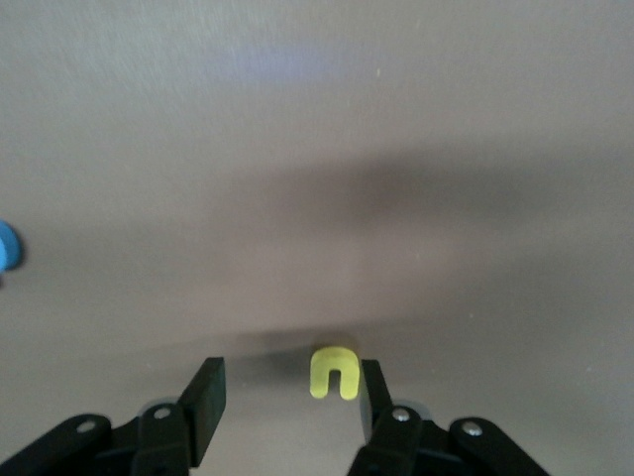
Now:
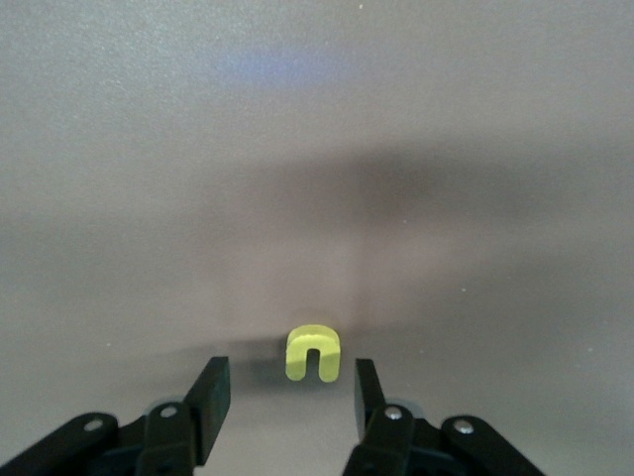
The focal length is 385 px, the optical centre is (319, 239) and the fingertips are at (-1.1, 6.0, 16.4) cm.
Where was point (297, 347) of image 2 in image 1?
[320, 368]
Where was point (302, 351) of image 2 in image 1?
[325, 372]
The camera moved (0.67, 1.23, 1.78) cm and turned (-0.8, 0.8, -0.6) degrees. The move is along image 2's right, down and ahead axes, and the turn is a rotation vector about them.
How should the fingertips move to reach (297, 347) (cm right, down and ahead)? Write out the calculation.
Same point in image 1: (320, 368)
Lens distortion: small
With the camera's turn undone = (320, 368) rotated by (0.8, -0.8, 0.6) degrees = (313, 362)
Parallax in x = 313 - 297 = 16 px
Pixels from centre = 313 - 319 = -6 px
Depth = (focal length * move right - pixels from centre * move ahead) / parallax = (385 * 0.67 - (-6) * 1.78) / 16 = (257.95 - (-10.68)) / 16 = 268.63 / 16 = 16.8 cm
Right of the camera = (x - centre x) * depth / focal length = (297 - 319) * 16.8 / 385 = -1.0 cm
Down from the camera = (y - centre y) * depth / focal length = (347 - 239) * 16.8 / 385 = 4.7 cm
Offset = (right, down, depth) - fingertips = (-1.0, 4.7, 16.8) - (-1.1, 6.0, 16.4) = (0.1, -1.3, 0.4) cm
Would the fingertips close on that exact spot? maybe
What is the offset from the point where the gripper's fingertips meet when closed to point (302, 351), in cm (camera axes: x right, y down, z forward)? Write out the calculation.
Same point in image 1: (325, 372)
Lens distortion: small
With the camera's turn undone = (325, 372) rotated by (0.8, -0.8, 0.6) degrees = (318, 366)
Parallax in x = 318 - 302 = 16 px
Pixels from centre = 318 - 319 = -1 px
Depth = (focal length * move right - pixels from centre * move ahead) / parallax = (385 * 0.67 - (-1) * 1.78) / 16 = (257.95 - (-1.78)) / 16 = 259.73 / 16 = 16.2 cm
Right of the camera = (x - centre x) * depth / focal length = (302 - 319) * 16.2 / 385 = -0.7 cm
Down from the camera = (y - centre y) * depth / focal length = (351 - 239) * 16.2 / 385 = 4.7 cm
Offset = (right, down, depth) - fingertips = (-0.7, 4.7, 16.2) - (-1.1, 6.0, 16.4) = (0.4, -1.3, -0.2) cm
Would the fingertips close on that exact spot? maybe
